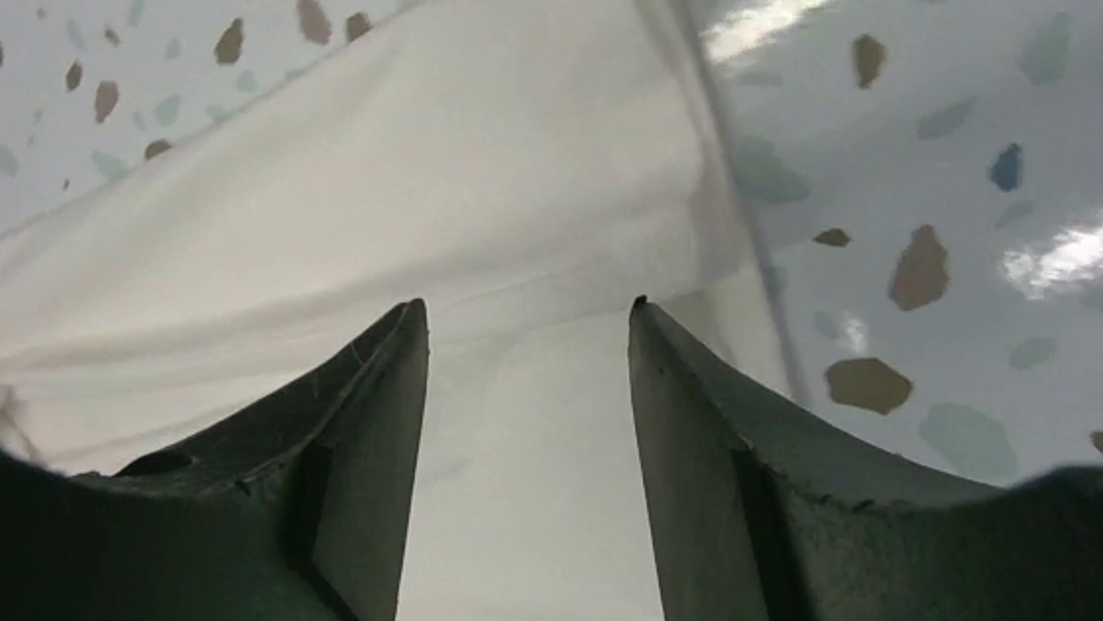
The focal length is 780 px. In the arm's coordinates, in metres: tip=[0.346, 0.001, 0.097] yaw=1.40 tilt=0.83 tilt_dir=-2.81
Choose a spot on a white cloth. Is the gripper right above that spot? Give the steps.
White cloth: pixel (506, 158)
Going straight down, the gripper lands at: (657, 248)
Offset right in the image ~ -0.049 m
Offset up in the image ~ 0.024 m
Image right, in the arm's axes = (cos(yaw), sin(yaw)) = (cos(1.40), sin(1.40)) = (0.170, 0.985)
Image up, in the arm's axes = (-sin(yaw), cos(yaw)) = (-0.985, 0.170)
Move = offset right * image right + offset up * image up = -0.049 * (0.170, 0.985) + 0.024 * (-0.985, 0.170) = (-0.032, -0.044) m
Goal = tip + move = (0.346, 0.001) + (-0.032, -0.044) = (0.314, -0.043) m
Length of the move = sqrt((-0.032)**2 + (-0.044)**2) = 0.054 m
Lined up (within 0.02 m)? 0.054 >= 0.02, so no
